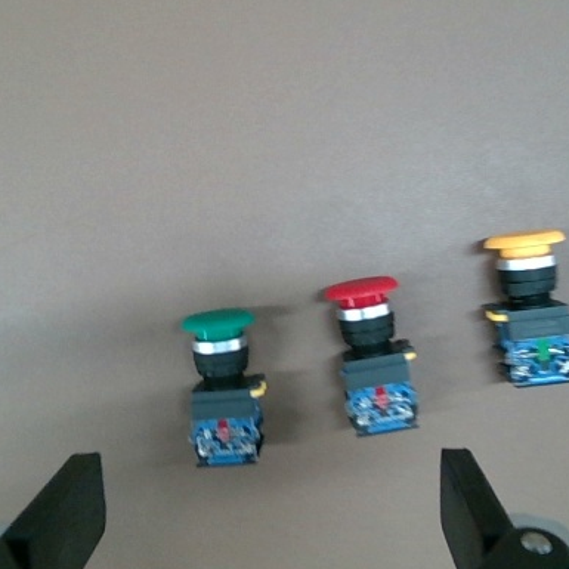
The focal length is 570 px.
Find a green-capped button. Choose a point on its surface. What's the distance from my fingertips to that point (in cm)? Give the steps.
Where the fingertips would meet: at (271, 460), depth ≈ 16.4 cm
Green-capped button: at (222, 324), depth ≈ 28.9 cm
Ahead = object depth - fingertip depth = 28.9 - 16.4 = 12.5 cm
Right of the fingertips ≈ -3.3 cm
Down from the fingertips ≈ -2.3 cm
Total distance = √(ahead² + right² + down²) = √(12.5² + (-3.3)² + (-2.3)²) = 13.1 cm
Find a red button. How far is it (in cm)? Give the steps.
Pixel: (362, 293)
Opposite edges: (327, 299), (398, 285)
Size in the image = √((398 - 327)² + (299 - 285)²) = 72 px
True size ≈ 3.7 cm
Depth = focal length · true size / size in the image = 570 · 3.7 / 72 = 29.3 cm
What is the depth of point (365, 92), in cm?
31.7
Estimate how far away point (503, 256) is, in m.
0.295
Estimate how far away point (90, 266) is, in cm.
32.4
